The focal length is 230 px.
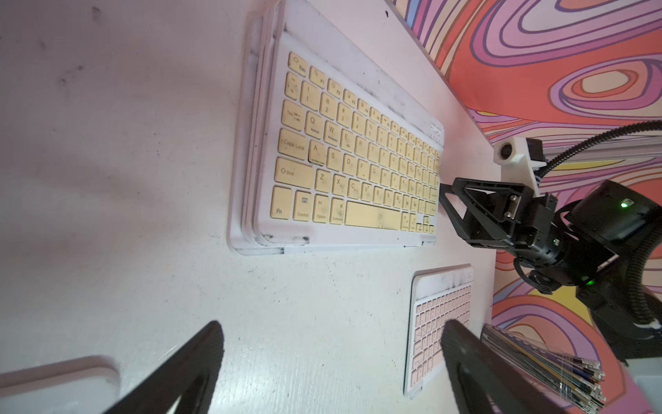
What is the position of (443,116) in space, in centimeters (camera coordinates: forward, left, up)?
(36.3, -17.4, 12.8)

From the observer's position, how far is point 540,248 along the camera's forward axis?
26.0 centimetres

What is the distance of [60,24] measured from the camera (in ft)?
0.322

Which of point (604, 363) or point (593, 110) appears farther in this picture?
point (604, 363)

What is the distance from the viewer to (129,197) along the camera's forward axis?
0.375 ft

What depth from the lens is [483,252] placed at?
1.741 feet

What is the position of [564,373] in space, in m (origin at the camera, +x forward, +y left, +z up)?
(0.436, -0.439, -0.300)

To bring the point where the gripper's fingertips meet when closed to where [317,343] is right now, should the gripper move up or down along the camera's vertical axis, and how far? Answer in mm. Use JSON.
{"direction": "down", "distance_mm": 62}

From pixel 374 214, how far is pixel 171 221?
146 millimetres

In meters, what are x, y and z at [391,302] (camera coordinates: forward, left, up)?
(0.278, -0.072, -0.111)

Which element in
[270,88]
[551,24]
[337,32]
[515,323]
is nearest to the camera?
[270,88]

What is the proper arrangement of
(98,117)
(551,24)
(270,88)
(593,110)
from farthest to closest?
(593,110)
(551,24)
(270,88)
(98,117)

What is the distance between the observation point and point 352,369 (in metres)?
0.231

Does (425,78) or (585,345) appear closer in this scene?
(425,78)

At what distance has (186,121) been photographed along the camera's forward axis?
0.130m

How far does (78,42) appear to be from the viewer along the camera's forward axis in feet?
0.334

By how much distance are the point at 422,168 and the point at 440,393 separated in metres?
0.361

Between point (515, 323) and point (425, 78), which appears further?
point (515, 323)

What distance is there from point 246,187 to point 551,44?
0.455 meters

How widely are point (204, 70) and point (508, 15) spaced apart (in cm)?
37.5

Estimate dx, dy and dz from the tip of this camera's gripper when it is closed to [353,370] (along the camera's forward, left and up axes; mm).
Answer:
(137, -21, -106)

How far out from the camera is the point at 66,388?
3.99 inches

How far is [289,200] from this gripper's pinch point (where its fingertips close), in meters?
0.077

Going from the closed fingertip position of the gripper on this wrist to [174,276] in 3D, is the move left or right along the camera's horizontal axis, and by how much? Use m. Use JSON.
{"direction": "left", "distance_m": 0.088}

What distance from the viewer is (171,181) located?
12.6 cm

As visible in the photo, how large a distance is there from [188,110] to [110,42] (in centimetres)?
3.8

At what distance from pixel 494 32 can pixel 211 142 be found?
0.398 meters
